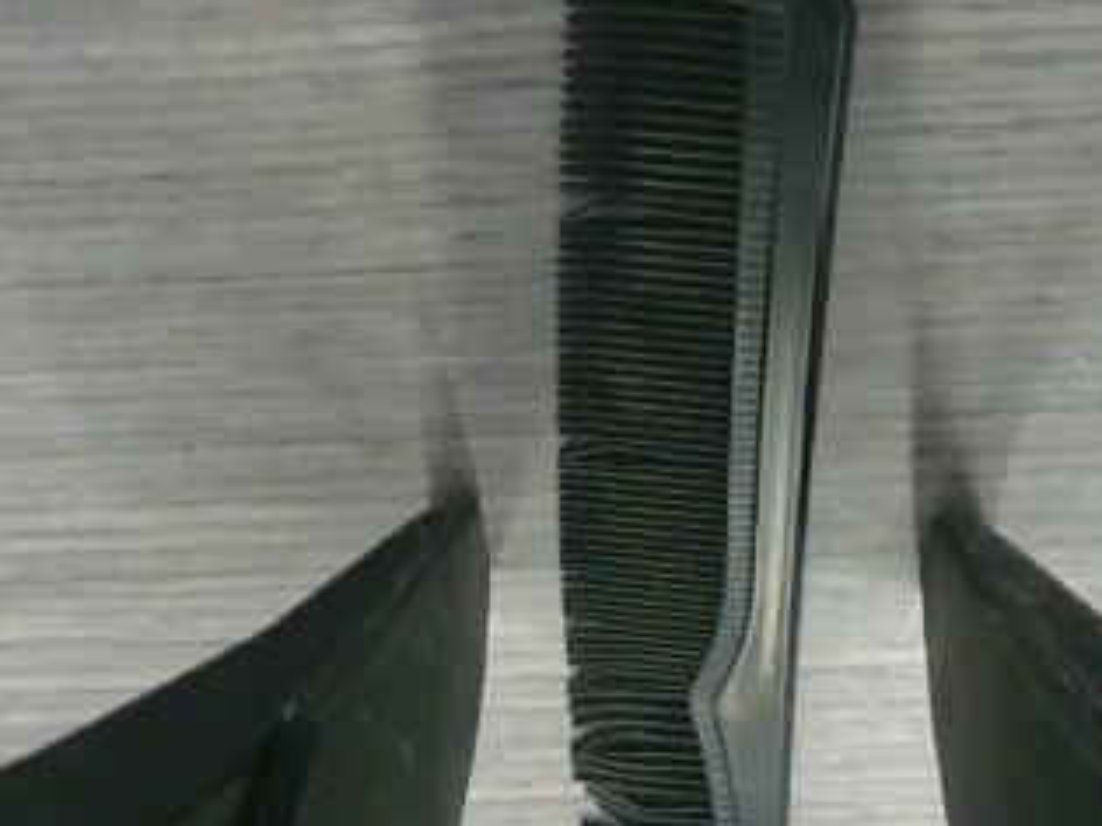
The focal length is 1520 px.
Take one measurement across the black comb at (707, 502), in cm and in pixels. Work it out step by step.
Actual span ≈ 2.3 cm
Opposite edges: (562, 496), (803, 507)
Span in pixels = √((803 − 562)² + (507 − 496)²) = 241 px
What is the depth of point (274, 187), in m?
0.12
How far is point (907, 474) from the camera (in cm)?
14.4
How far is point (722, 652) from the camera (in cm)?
15.3
